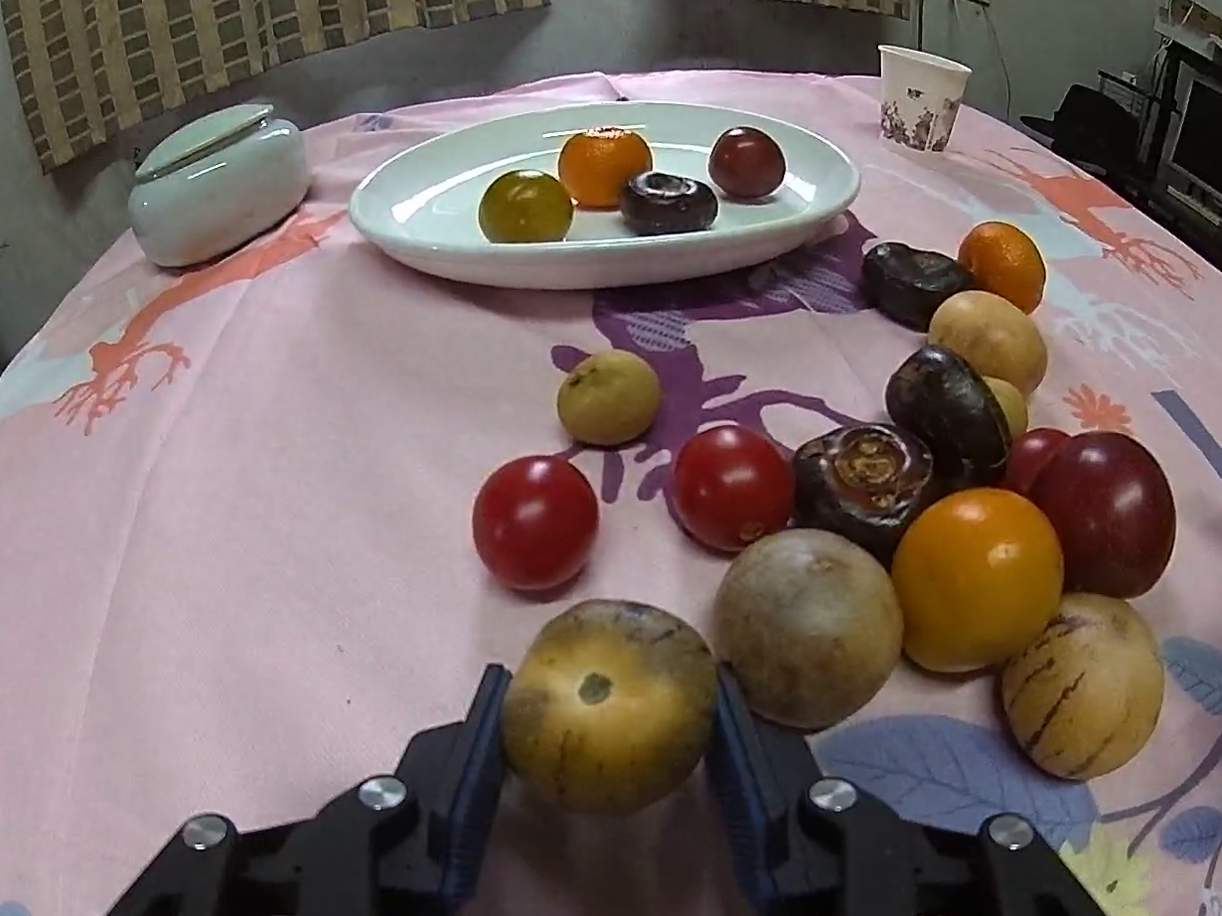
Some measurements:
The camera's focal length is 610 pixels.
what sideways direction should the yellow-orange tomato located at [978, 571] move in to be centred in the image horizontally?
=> left
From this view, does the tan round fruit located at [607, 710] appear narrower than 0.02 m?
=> No.
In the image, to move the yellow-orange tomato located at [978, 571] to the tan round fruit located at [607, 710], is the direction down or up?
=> down
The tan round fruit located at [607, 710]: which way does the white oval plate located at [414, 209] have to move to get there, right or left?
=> right
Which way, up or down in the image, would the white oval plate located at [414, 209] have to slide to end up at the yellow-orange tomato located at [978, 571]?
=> down
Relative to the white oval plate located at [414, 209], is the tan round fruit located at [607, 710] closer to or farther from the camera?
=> closer
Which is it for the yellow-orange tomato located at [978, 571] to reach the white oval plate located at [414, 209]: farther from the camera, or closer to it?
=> farther
